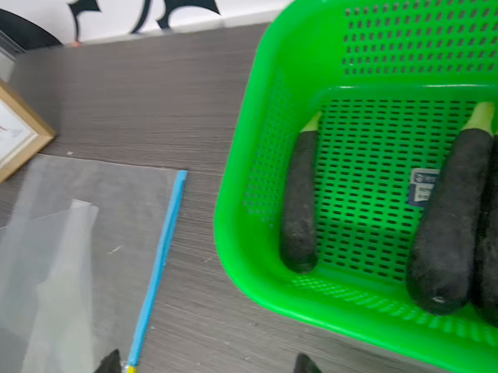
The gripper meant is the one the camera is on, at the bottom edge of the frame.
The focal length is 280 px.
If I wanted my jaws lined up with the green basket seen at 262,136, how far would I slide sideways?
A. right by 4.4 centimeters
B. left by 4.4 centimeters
A. right by 4.4 centimeters
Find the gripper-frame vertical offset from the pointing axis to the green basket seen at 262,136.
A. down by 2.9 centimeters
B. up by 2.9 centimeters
B. up by 2.9 centimeters
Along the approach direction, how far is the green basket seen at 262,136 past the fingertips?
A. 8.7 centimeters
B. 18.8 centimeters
B. 18.8 centimeters
